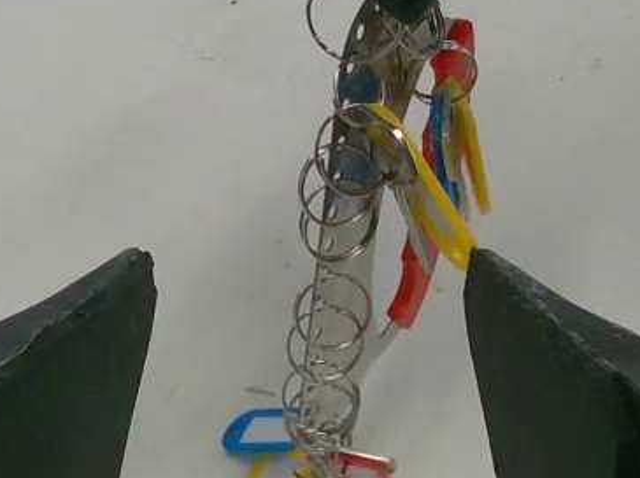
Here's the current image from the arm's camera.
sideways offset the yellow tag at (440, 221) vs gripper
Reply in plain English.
3.2 centimeters to the right, approximately.

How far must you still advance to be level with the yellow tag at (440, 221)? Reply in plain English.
Approx. 2.0 centimeters.

